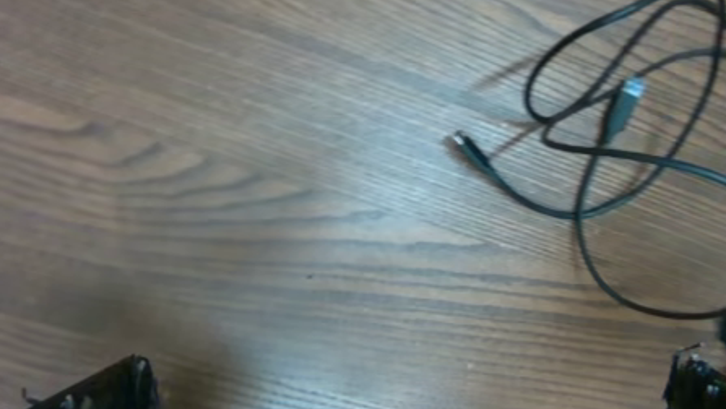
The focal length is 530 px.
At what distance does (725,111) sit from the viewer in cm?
35.7

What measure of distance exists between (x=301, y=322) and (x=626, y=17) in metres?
0.302

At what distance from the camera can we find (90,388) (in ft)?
0.267

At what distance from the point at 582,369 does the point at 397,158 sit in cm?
19.5

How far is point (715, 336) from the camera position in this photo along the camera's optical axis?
360mm

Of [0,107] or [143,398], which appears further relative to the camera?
[0,107]

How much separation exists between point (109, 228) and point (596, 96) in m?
0.324

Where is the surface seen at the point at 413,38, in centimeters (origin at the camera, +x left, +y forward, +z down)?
(-3.3, 34.0, -10.8)

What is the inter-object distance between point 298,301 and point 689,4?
1.121 feet

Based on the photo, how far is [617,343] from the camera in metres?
0.355

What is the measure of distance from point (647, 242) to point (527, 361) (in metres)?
0.120

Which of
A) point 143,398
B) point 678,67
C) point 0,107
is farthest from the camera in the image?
point 678,67

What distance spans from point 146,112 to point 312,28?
0.112 metres

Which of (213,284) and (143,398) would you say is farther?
(213,284)

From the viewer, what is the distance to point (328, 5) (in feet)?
1.100

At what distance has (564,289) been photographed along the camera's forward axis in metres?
0.351

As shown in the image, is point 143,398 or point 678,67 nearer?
point 143,398

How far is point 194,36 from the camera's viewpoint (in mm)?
330

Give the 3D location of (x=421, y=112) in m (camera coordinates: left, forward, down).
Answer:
(-0.039, 0.341, -0.060)

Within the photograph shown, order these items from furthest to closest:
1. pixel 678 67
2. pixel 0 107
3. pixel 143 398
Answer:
pixel 678 67 → pixel 0 107 → pixel 143 398

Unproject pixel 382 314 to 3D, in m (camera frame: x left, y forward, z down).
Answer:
(-0.013, 0.342, 0.071)

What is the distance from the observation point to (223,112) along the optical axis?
1.091 ft

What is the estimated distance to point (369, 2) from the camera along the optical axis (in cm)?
33.7
